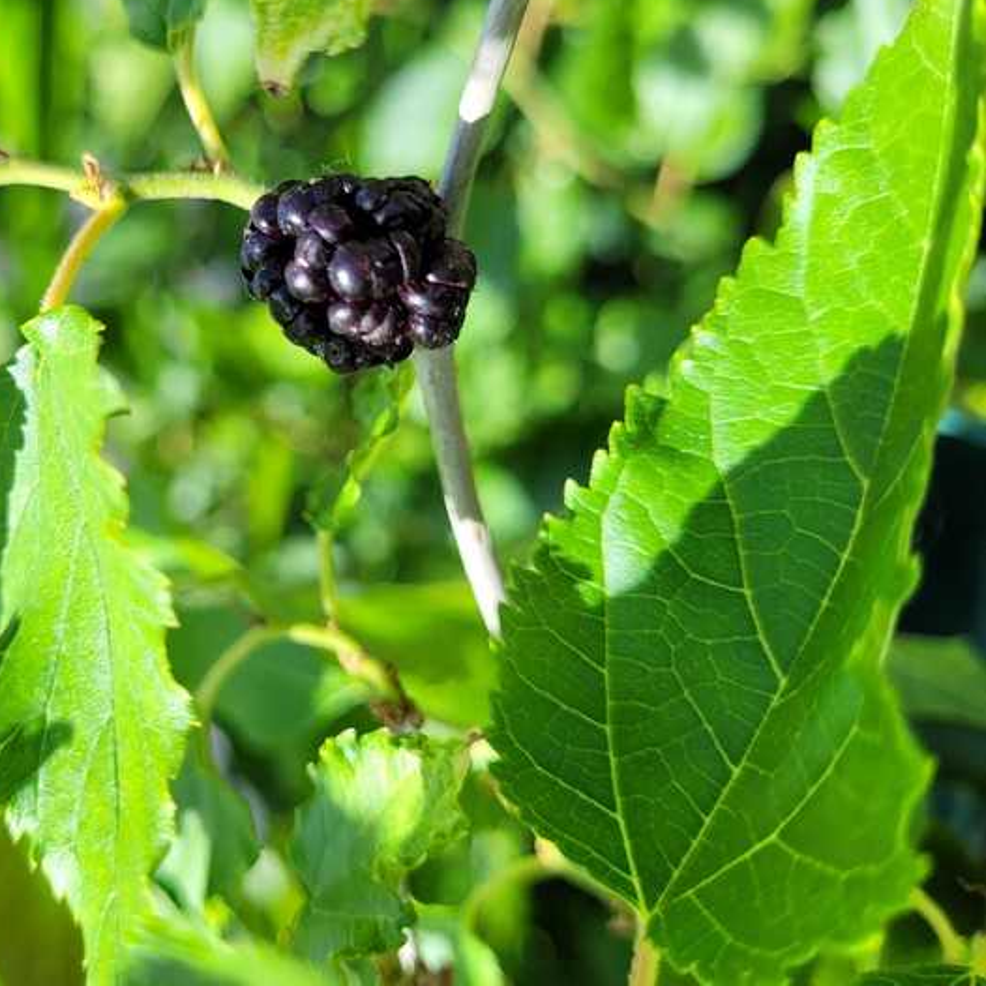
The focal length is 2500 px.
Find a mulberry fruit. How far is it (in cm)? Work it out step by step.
Position in the image: (358, 268)
Edges: (244, 235), (467, 300)
Apparent size = sqrt((467 - 244)^2 + (300 - 235)^2) = 232 px
Actual size ≈ 1.5 cm
Depth = focal length * actual size / apparent size = 2500 * 1.5 / 232 = 16.2 cm
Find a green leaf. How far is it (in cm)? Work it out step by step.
Position in the image: (372, 836)
Edges: (319, 960), (413, 737)
Apparent size = sqrt((413 - 319)^2 + (960 - 737)^2) = 242 px
Actual size ≈ 1.6 cm
Depth = focal length * actual size / apparent size = 2500 * 1.6 / 242 = 16.5 cm
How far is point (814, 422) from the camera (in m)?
0.147
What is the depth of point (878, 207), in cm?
14.5
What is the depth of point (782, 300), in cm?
14.8
